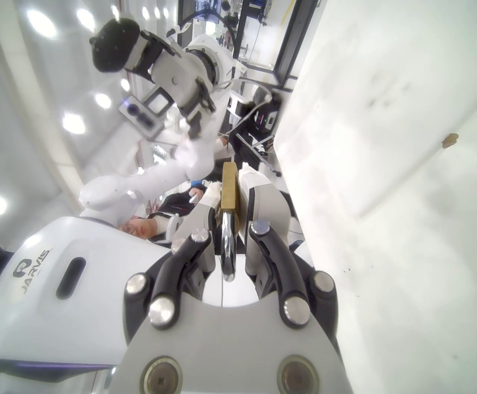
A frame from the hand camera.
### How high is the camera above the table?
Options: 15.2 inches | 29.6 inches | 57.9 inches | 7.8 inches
7.8 inches

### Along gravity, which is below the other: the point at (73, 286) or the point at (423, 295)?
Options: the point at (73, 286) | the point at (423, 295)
the point at (423, 295)

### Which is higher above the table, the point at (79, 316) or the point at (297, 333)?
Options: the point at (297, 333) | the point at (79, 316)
the point at (79, 316)

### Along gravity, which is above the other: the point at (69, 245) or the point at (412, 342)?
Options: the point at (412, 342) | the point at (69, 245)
the point at (69, 245)

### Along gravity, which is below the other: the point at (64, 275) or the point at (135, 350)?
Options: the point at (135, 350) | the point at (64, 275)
the point at (135, 350)

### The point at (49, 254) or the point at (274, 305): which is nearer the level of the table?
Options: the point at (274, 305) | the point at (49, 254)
the point at (274, 305)

